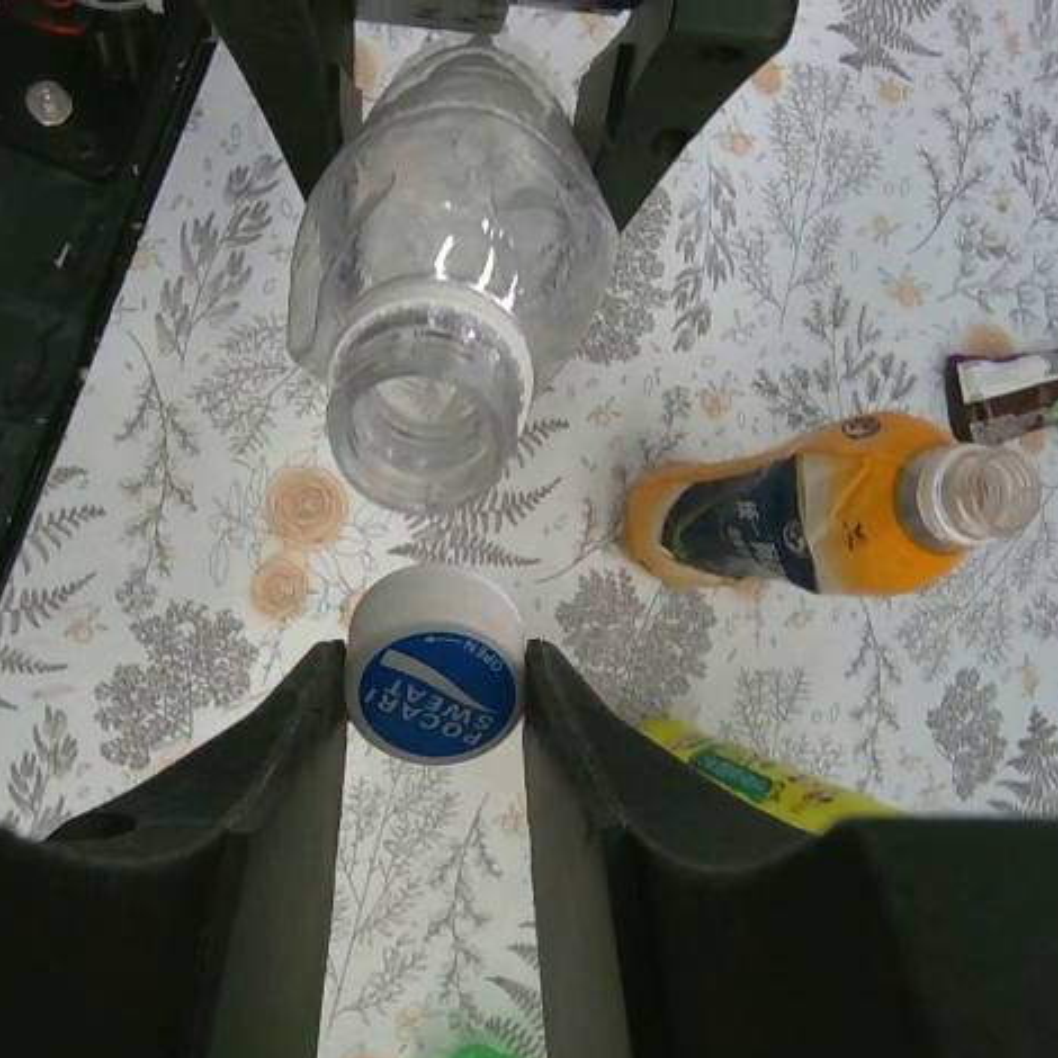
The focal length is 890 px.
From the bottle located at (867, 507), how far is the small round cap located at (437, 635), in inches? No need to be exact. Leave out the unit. 8
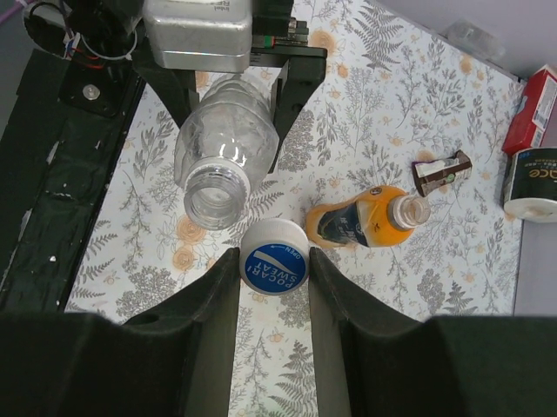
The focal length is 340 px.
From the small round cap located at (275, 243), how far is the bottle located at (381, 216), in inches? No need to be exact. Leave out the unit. 9
